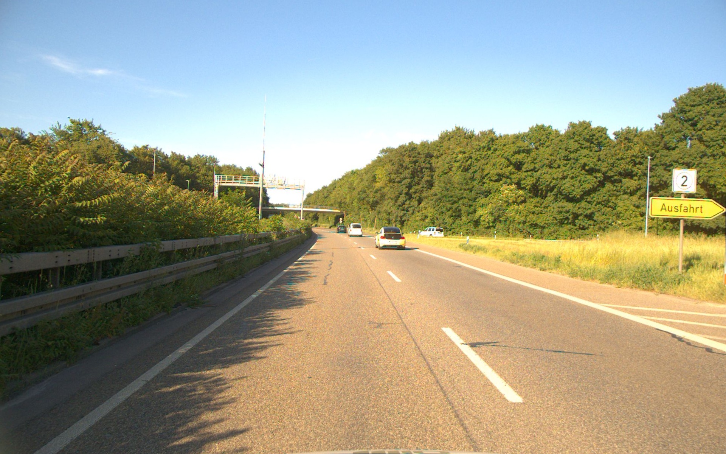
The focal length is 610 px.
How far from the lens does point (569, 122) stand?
254 feet

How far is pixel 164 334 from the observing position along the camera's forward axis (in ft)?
28.6

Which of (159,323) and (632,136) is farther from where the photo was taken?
(632,136)

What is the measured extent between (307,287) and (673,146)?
7234 centimetres

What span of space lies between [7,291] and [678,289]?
44.9ft

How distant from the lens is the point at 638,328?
963 cm

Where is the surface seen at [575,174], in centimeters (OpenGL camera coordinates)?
(2504, 569, -7400)

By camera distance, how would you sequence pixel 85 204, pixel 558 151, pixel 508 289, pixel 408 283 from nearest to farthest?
1. pixel 85 204
2. pixel 508 289
3. pixel 408 283
4. pixel 558 151

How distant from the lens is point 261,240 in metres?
26.3

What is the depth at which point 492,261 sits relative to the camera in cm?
2755

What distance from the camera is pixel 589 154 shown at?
72.9 meters

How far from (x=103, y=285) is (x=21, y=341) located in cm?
212

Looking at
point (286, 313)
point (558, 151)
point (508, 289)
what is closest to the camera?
point (286, 313)

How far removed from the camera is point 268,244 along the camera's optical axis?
25784 mm

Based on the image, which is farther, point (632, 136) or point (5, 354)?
point (632, 136)

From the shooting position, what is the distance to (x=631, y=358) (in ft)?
24.5

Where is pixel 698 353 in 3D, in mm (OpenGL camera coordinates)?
(4244, -1593, -7868)

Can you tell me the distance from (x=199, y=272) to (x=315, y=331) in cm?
458

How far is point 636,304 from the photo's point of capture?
1272 centimetres

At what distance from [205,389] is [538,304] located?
8.37m

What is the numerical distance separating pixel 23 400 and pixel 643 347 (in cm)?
726

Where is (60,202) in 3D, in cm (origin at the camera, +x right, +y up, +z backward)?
(-354, 23, -700)

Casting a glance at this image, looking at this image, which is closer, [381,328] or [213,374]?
[213,374]
